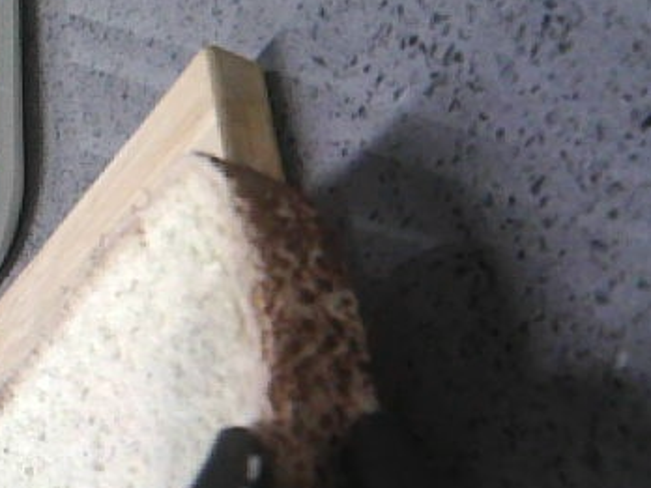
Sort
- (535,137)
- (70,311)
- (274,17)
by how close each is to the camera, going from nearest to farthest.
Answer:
(535,137), (70,311), (274,17)

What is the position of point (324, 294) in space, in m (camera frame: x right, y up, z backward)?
(0.000, -0.007, -0.124)

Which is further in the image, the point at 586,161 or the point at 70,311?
the point at 70,311

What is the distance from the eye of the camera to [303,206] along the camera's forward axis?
139 mm

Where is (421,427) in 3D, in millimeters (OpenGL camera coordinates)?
(17, -32, -161)

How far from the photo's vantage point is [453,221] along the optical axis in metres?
0.166

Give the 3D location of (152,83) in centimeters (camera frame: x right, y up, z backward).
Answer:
(-5.3, 4.9, -28.1)

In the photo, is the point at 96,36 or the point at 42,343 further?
the point at 96,36

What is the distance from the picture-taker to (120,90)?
0.983 ft

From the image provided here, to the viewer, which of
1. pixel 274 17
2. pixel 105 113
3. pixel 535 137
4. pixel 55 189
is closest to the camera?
pixel 535 137

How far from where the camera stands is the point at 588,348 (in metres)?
0.139

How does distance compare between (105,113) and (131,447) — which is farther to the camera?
(105,113)

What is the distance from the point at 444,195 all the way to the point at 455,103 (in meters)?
0.018

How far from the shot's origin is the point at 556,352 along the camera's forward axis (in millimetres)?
143

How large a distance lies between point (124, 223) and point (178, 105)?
64mm

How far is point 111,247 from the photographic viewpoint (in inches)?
6.73

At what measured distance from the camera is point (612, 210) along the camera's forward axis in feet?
0.464

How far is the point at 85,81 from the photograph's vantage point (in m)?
0.328

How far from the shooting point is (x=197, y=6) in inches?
10.56

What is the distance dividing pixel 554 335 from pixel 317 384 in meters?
0.048

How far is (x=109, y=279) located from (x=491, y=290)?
0.224ft

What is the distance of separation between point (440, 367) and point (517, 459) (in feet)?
0.074

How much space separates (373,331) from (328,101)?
57 millimetres
